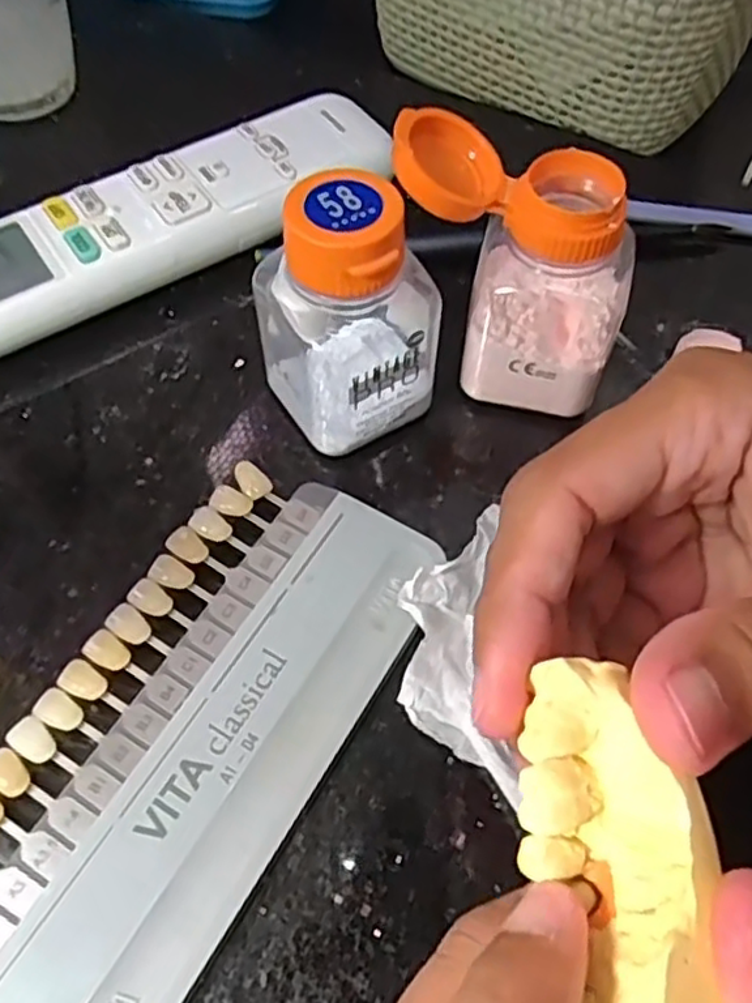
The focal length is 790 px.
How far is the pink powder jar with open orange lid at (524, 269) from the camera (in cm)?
22.1
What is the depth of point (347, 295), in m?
0.20
